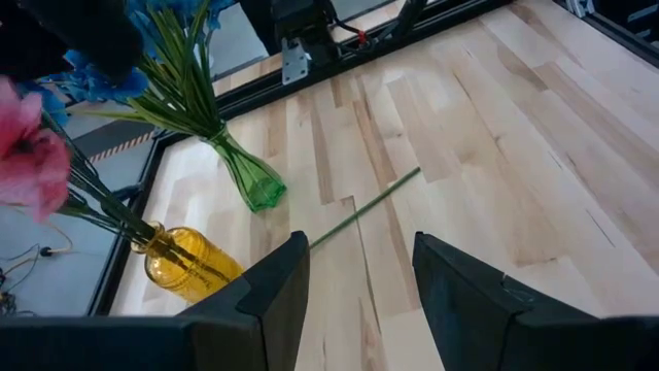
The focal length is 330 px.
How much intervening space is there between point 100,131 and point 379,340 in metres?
3.74

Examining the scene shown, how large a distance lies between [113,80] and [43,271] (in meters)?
2.67

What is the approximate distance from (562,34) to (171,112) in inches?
20.02

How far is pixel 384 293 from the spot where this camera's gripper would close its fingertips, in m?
0.23

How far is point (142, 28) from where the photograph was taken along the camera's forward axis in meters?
0.28

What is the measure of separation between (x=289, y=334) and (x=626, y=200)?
0.35 meters

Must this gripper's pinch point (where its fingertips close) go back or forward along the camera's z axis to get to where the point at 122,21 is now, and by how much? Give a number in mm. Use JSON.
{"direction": "forward", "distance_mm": 42}

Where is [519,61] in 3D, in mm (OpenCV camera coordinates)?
(256, -174, 452)

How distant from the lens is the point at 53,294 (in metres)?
1.93

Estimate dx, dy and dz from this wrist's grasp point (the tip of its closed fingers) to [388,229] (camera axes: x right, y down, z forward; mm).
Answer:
(52, 26, 257)

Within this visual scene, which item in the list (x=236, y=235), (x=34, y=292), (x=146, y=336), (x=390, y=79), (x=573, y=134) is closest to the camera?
(x=146, y=336)

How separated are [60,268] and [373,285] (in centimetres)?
249.2

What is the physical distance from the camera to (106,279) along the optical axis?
1.539 feet

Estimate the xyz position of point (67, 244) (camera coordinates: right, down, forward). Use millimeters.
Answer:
(-1764, 374, 2195)

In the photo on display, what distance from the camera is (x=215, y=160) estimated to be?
0.58m

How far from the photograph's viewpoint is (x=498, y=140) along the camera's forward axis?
0.38 m

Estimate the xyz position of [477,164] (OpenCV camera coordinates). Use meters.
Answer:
(0.163, -0.027, 0.375)

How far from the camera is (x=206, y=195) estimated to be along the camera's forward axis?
52.5 cm

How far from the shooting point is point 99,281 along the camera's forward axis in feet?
1.53

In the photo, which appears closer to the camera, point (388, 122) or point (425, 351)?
point (425, 351)

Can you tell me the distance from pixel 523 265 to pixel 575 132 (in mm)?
169

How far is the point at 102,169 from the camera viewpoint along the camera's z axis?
2687 millimetres

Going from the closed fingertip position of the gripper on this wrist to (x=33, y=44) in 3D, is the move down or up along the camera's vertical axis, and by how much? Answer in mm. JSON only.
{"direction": "up", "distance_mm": 96}

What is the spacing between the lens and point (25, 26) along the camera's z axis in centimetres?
17.0

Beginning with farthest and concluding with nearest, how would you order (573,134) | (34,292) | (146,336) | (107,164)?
(107,164) → (34,292) → (573,134) → (146,336)

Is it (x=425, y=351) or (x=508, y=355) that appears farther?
(x=425, y=351)

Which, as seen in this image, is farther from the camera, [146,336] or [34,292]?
[34,292]
